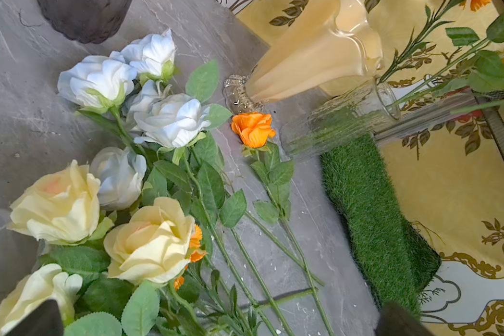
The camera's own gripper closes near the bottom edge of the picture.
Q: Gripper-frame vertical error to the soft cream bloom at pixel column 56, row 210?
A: 6.8 centimeters down
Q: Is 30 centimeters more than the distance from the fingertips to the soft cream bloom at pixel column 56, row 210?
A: Yes
